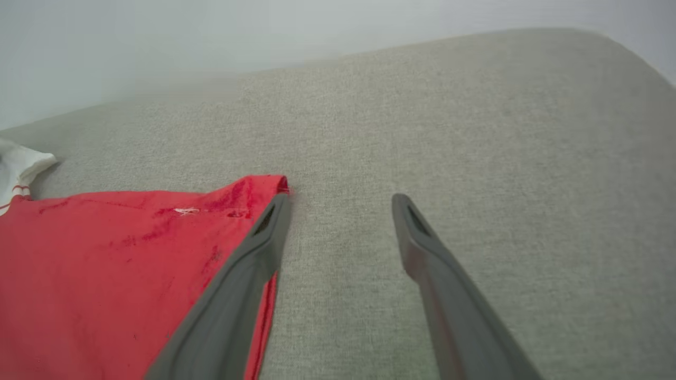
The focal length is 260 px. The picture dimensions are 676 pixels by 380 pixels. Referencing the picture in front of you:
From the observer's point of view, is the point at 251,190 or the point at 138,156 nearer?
the point at 251,190

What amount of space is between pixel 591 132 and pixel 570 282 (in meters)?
0.12

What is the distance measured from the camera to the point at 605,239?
0.457 ft

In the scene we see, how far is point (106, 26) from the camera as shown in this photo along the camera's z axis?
0.43m

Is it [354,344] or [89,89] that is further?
[89,89]

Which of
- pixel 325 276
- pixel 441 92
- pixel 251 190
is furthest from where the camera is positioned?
pixel 441 92

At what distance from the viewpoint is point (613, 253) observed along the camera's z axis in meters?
0.14

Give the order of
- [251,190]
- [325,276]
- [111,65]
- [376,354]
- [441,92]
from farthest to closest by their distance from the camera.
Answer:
[111,65], [441,92], [251,190], [325,276], [376,354]

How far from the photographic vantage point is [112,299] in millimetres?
166

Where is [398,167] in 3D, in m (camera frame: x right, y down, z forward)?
(0.045, -0.014, 0.187)

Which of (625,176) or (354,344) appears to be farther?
(625,176)

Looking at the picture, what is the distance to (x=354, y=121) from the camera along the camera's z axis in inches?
8.79

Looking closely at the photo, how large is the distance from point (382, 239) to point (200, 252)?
0.12 metres

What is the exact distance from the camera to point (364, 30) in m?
0.44

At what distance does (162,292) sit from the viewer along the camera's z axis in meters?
0.16

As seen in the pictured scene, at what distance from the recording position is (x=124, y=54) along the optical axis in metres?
0.48

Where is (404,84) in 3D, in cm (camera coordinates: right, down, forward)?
(6.5, -9.7, 24.4)

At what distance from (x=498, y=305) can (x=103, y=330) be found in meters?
0.24

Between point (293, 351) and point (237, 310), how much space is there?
92 mm

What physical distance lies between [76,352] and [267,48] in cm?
48.1

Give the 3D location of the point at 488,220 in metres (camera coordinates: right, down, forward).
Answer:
(0.092, 0.021, 0.155)

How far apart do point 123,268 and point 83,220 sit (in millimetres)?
77

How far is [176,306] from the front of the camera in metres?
0.15
